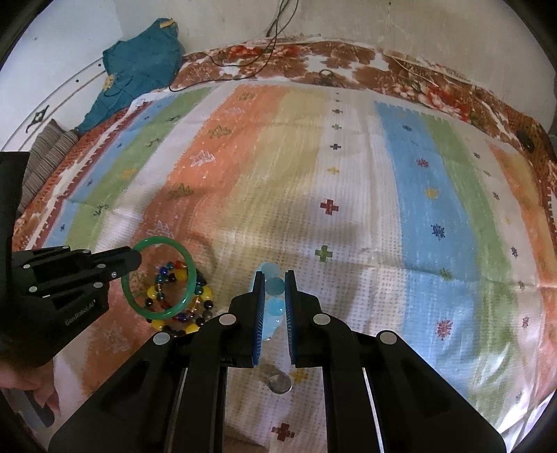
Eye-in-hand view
Checking the spot at x=461, y=218 against the spot at x=164, y=141, the farther from the camera turns out to be the spot at x=164, y=141.
Seen from the camera, the spot at x=344, y=144 lies at a depth of 29.1 cm.
In camera coordinates, the spot at x=427, y=343 has a depth of 14.4 cm.
In the real scene, the spot at x=406, y=81 and the spot at x=179, y=179 are separated by 63.1 cm, point to point.
Looking through the camera, the spot at x=179, y=179 is about 27.6 cm away.
The spot at x=406, y=81 has a depth from the camera of 42.2 cm.
The scene depth at the spot at x=421, y=311 is 16.0 cm.
